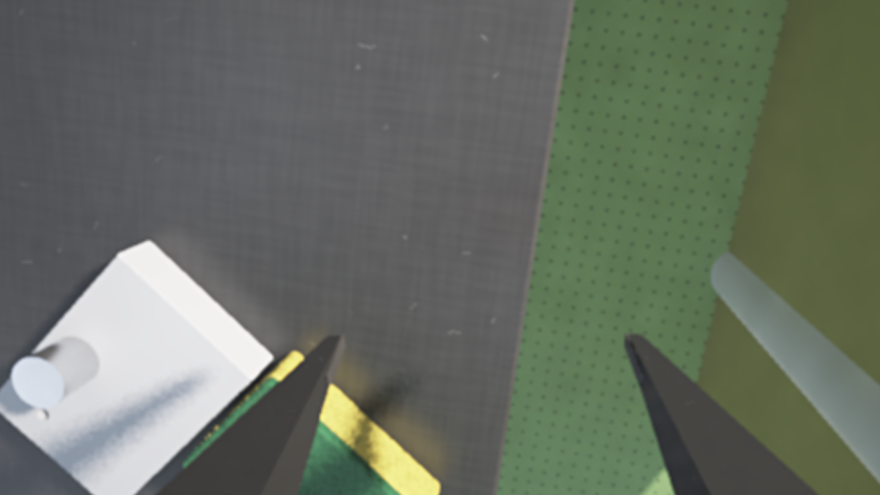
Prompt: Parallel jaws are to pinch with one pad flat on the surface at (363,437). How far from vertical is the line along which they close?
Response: 89 deg

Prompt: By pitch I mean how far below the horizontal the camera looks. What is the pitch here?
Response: 70 deg

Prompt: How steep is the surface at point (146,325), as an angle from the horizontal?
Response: 0 deg

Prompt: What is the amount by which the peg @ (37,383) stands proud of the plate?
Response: 1.9 cm

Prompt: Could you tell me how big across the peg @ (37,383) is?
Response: 2.3 cm

